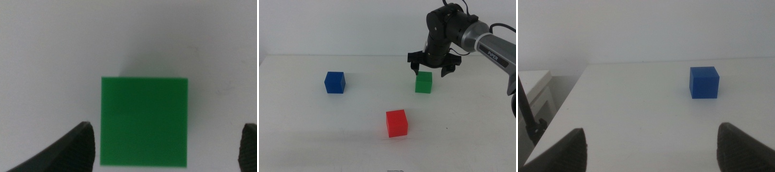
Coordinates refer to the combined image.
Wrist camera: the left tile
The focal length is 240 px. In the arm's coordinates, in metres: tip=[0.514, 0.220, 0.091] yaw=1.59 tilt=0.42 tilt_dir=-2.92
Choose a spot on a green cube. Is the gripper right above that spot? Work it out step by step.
Green cube: at (144, 120)
Going straight down, the gripper lands at: (169, 131)
Offset right in the image ≈ -0.014 m
Offset up in the image ≈ 0.006 m
Image right, in the arm's axes = (cos(yaw), sin(yaw)) = (cos(1.59), sin(1.59)) = (-0.019, 1.000)
Image up, in the arm's axes = (-sin(yaw), cos(yaw)) = (-1.000, -0.019)
Move = offset right * image right + offset up * image up = -0.014 * (-0.019, 1.000) + 0.006 * (-1.000, -0.019) = (-0.006, -0.014) m
Goal = tip + move = (0.514, 0.220) + (-0.006, -0.014) = (0.508, 0.206) m
Distance to move = sqrt((-0.006)^2 + (-0.014)^2) = 0.015 m
Lined up (within 0.02 m)? 0.015 < 0.02, so yes
